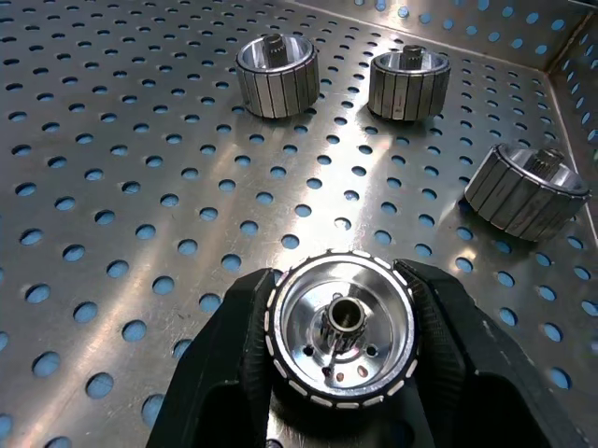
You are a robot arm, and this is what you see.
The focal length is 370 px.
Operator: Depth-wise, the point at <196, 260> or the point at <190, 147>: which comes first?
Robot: the point at <196, 260>
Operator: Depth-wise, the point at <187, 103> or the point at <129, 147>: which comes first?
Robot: the point at <129, 147>
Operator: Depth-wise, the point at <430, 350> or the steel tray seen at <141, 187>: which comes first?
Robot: the point at <430, 350>
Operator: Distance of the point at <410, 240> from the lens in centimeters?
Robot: 14.2 cm
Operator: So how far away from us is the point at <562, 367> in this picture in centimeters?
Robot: 11.5 cm
